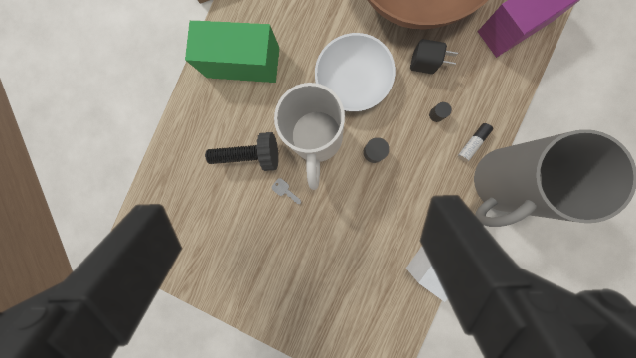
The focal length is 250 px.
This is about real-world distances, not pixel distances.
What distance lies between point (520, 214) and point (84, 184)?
1.774 ft

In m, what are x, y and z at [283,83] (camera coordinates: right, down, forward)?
(-0.047, -0.131, 0.345)

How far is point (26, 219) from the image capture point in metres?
1.222

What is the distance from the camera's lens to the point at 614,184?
9.01 inches

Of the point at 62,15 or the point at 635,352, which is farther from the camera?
the point at 62,15

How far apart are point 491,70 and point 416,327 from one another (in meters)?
0.343

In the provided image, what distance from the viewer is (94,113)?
36.7cm

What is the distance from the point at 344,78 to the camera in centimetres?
33.5

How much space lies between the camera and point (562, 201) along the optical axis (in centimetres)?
27.2

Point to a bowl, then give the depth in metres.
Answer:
[356, 71], 0.334 metres

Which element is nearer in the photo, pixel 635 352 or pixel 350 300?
pixel 635 352

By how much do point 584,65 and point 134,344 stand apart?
27.55 inches

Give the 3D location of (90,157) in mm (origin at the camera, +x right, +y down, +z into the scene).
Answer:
(-329, -31, 366)

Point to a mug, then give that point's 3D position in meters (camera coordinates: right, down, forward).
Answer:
(311, 124), at (-0.009, -0.072, 0.336)

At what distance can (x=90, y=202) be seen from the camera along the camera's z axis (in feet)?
1.192

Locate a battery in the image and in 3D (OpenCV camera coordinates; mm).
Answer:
(475, 142), at (193, -44, 309)

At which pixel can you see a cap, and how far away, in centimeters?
[376,150], 30.6 centimeters

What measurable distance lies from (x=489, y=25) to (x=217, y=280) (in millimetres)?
475

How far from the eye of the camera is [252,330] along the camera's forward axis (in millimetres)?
337

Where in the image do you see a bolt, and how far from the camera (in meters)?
[248,153], 0.313 meters

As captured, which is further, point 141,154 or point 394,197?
point 141,154

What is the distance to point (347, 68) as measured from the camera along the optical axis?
1.098ft

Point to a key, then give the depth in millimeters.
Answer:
(284, 190), 336 millimeters
